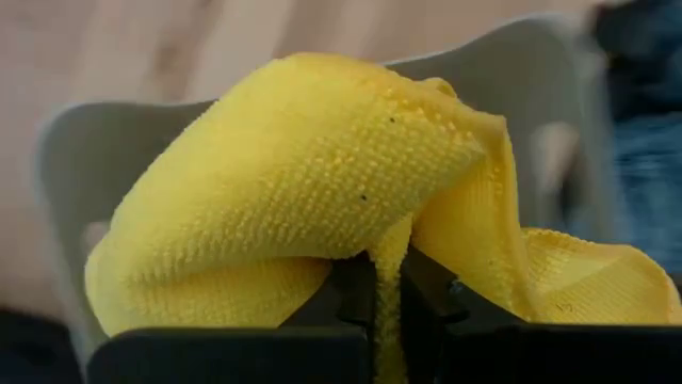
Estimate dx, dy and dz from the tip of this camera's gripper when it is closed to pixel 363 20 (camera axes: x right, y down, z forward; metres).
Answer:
(0.002, -0.125, 0.099)

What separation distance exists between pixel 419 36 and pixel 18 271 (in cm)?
26.9

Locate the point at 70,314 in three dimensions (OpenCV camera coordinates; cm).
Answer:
(-15.7, 6.8, 19.6)

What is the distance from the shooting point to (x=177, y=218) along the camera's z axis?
0.072 m

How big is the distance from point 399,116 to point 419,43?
0.170 metres

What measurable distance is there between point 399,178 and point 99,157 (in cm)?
19.1

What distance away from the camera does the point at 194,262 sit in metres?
0.073

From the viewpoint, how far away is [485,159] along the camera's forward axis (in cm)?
7.9

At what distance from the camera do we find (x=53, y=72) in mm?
183

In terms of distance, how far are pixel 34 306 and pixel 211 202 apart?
0.201 metres

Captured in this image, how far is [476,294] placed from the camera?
0.067 metres

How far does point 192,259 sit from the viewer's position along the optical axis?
73 millimetres

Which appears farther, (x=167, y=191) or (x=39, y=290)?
(x=39, y=290)

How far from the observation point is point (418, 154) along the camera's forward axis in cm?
7.2

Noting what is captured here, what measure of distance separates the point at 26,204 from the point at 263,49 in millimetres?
156

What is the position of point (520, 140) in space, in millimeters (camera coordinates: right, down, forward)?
(119, -37, 232)

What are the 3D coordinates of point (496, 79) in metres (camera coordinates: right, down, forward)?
(0.099, -0.075, 0.224)

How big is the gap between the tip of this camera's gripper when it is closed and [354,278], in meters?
0.037

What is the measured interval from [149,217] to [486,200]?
0.253 ft

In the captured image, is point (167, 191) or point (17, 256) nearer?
point (167, 191)

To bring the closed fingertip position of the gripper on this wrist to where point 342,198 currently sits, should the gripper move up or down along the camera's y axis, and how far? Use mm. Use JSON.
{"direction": "up", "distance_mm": 18}

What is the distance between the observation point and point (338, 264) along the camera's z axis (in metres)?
0.081

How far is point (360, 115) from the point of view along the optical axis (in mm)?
70

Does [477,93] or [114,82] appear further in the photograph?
[477,93]

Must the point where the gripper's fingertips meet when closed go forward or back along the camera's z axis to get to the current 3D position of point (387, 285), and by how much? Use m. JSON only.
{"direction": "back", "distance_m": 0.028}
